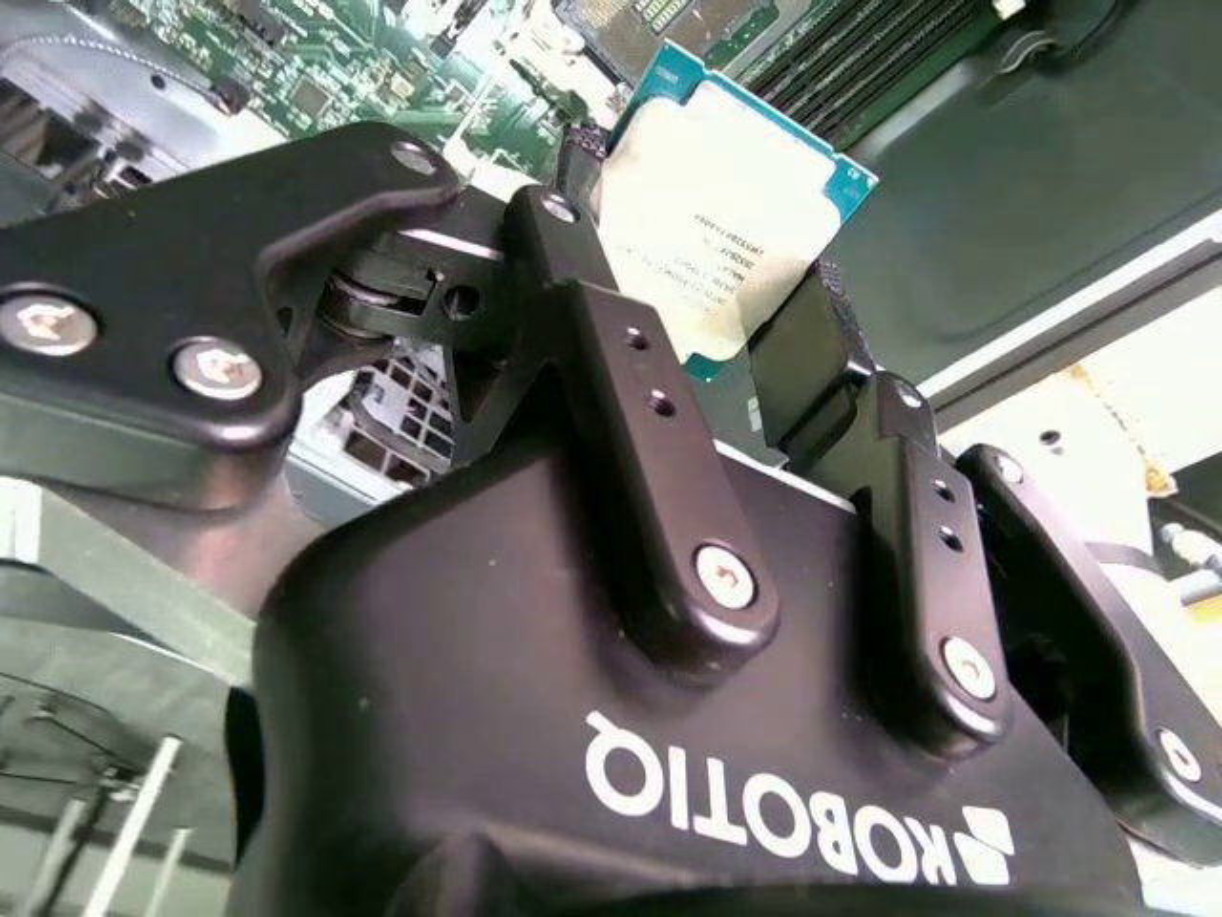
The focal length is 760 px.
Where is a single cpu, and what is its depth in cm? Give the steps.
Position in the image: (736, 191)
Opposite edges: (609, 138), (796, 284)
Span in pixels = sqrt((796 - 609)^2 + (284 - 138)^2) = 237 px
Physical span: about 4.1 cm
Distance = focal length * physical span / span in pixels = 760 * 4.1 / 237 = 13.1 cm
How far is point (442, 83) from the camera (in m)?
0.289
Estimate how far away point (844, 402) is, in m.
0.115
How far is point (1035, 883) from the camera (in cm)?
6.3
